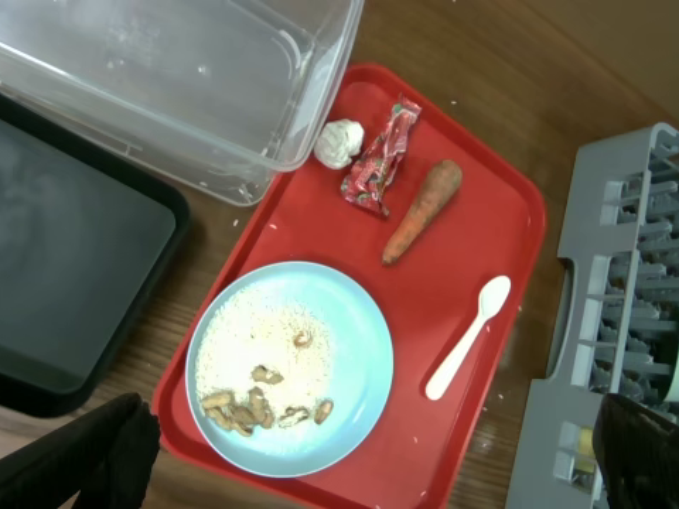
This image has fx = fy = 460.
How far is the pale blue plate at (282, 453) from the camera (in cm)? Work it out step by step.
Physical span ≈ 18.4 cm
Edge pixels: (289, 262), (289, 477)
Apparent span = 477 − 262 = 215 px
Depth = focal length × physical span ÷ apparent span = 460 × 18.4 ÷ 215 = 39.4 cm
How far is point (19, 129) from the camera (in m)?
0.35
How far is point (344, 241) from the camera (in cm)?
45.0
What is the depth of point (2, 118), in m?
0.34
